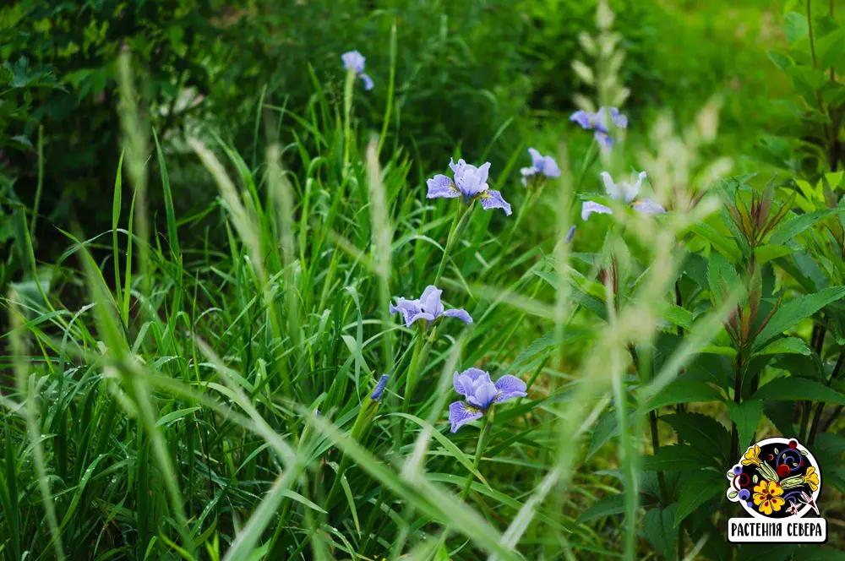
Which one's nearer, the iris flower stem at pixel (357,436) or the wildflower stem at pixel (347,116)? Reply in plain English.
Looking at the iris flower stem at pixel (357,436) and the wildflower stem at pixel (347,116), what sits nearer the lens is the iris flower stem.
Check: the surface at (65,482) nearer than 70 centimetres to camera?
Nope
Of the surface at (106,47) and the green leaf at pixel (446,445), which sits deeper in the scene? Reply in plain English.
Of the surface at (106,47) and the green leaf at pixel (446,445), the one farther from the camera is the surface at (106,47).
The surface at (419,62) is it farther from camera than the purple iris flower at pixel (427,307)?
Yep
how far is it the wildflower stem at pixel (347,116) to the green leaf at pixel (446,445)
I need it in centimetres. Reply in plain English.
The green leaf at pixel (446,445) lies at a distance from the wildflower stem at pixel (347,116) of about 65 centimetres.
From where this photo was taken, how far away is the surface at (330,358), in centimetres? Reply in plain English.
The surface at (330,358) appears at a camera distance of 131 centimetres.
